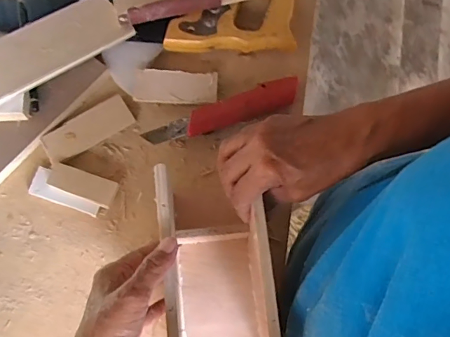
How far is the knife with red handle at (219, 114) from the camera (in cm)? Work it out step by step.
Edges: (143, 138), (297, 89)
True size ≈ 16.7 cm
Size in pixels = √((297 − 143)² + (138 − 89)²) = 162 px
Focal length ≈ 430 px
Depth = focal length × true size / size in pixels = 430 × 16.7 / 162 = 44.3 cm
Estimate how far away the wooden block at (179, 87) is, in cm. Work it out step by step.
Edges: (134, 84), (217, 90)
True size ≈ 8.8 cm
Size in pixels = √((217 − 134)² + (90 − 84)²) = 83 px
Depth = focal length × true size / size in pixels = 430 × 8.8 / 83 = 45.6 cm
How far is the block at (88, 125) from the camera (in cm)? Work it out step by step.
Edges: (45, 153), (127, 106)
True size ≈ 9.8 cm
Size in pixels = √((127 − 45)² + (153 − 106)²) = 95 px
Depth = focal length × true size / size in pixels = 430 × 9.8 / 95 = 44.4 cm
